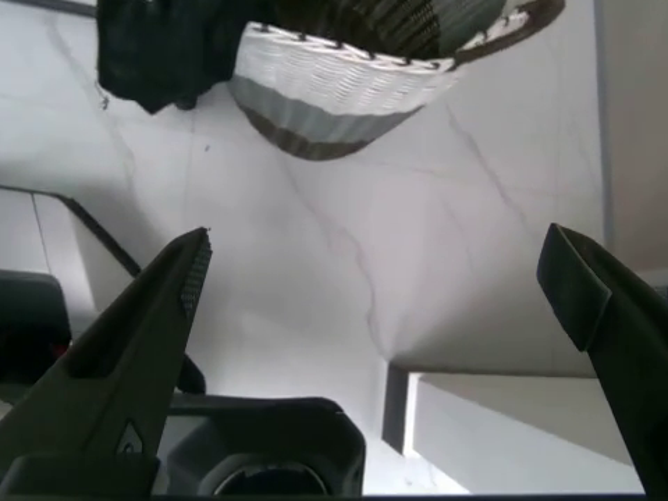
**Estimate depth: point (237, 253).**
0.814 m

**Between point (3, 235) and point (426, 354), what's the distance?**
0.721 m

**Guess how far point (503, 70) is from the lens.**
1.011 m

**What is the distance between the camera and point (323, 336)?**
0.850 m

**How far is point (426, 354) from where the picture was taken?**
0.909 m

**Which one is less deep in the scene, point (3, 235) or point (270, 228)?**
point (3, 235)

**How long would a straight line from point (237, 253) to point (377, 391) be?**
0.376 m

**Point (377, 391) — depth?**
0.875 m

